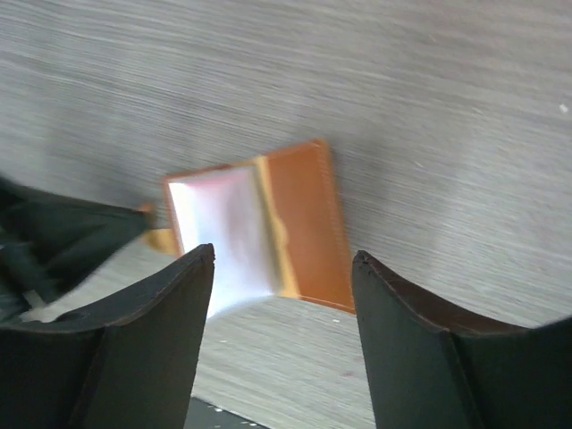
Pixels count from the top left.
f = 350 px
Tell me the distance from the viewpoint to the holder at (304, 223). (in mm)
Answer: 252 mm
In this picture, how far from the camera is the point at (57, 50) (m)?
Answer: 0.28 m
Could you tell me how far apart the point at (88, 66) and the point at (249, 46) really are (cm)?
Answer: 13 cm
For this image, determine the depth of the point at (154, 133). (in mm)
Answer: 269 mm
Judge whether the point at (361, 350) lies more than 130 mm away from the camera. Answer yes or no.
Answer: yes
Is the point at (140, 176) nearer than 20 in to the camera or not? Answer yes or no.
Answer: yes
